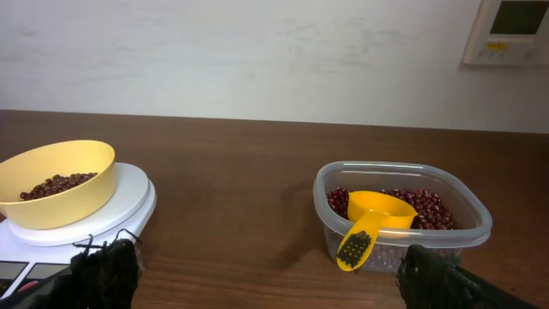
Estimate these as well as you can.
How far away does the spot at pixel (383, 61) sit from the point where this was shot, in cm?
55.2 centimetres.

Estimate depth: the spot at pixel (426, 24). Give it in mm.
514 millimetres.

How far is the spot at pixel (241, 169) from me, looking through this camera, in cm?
45.1 centimetres.

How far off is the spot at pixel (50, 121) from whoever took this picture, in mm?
602 millimetres.

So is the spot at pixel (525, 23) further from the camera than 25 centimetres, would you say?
Yes.

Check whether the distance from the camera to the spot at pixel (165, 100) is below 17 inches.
No.

